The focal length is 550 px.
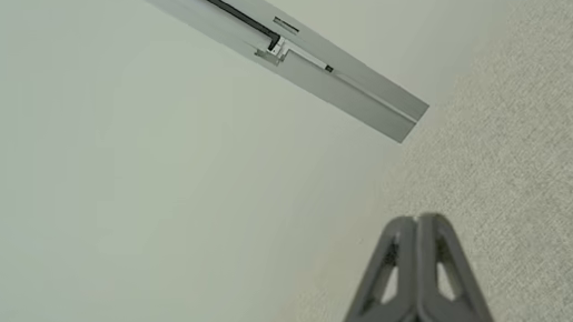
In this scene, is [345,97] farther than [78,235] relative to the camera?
No

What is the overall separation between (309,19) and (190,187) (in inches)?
13.13

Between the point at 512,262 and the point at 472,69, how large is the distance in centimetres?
21.3

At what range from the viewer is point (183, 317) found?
1.07 m

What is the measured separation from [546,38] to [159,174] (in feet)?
2.25

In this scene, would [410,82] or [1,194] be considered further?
[1,194]

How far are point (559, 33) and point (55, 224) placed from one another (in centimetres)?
86.9

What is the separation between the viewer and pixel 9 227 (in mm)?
986

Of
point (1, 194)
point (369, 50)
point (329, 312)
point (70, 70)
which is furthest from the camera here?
point (1, 194)

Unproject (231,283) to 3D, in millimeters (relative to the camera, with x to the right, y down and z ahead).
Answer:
(-93, 220, 1009)

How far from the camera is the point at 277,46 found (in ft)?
2.53

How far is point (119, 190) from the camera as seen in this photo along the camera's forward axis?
0.93m

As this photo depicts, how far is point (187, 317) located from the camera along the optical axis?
1065 millimetres

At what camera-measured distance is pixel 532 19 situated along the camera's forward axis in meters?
0.36

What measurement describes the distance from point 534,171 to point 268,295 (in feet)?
2.64

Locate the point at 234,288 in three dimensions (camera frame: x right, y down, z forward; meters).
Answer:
(-0.090, 0.230, 1.014)

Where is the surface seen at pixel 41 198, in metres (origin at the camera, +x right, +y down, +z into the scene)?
(-0.376, 0.061, 0.950)

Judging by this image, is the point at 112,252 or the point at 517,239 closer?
the point at 517,239

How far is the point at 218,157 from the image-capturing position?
0.87 metres

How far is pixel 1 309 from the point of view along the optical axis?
1092mm

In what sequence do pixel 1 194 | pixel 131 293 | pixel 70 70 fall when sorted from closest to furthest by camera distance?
pixel 70 70 < pixel 1 194 < pixel 131 293

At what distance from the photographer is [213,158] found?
0.88 metres

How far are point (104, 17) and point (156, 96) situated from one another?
0.12m
